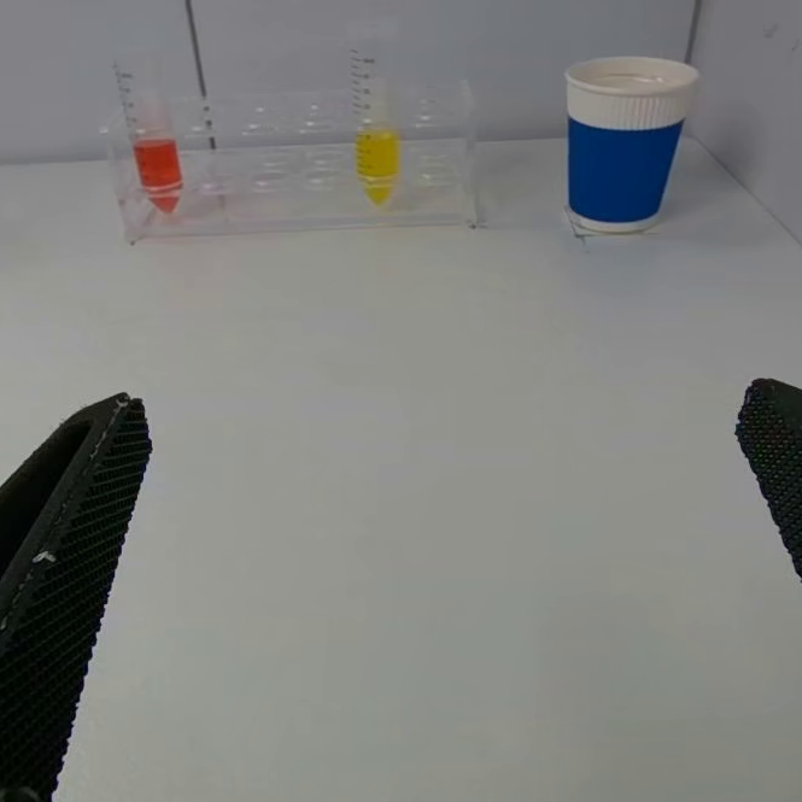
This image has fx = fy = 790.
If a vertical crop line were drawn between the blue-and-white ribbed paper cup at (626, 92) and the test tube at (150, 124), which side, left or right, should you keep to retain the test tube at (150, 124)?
Left.

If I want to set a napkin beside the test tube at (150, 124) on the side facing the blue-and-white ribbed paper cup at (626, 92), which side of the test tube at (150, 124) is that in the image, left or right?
Right.

